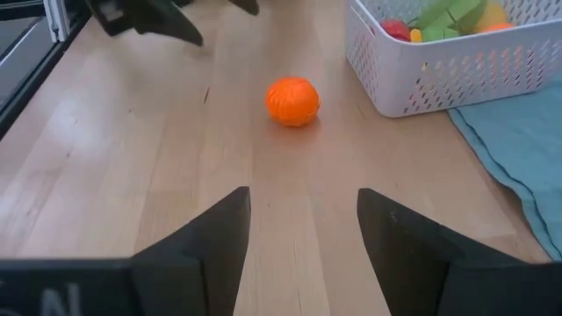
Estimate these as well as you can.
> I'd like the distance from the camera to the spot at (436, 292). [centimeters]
6.3
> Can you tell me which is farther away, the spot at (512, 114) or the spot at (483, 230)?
spot at (512, 114)
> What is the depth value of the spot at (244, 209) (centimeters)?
8.8
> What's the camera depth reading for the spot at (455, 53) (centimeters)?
21.8
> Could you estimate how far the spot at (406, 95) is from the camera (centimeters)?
25.2
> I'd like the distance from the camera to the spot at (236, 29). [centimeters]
42.1
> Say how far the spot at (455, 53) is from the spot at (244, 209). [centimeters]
21.8
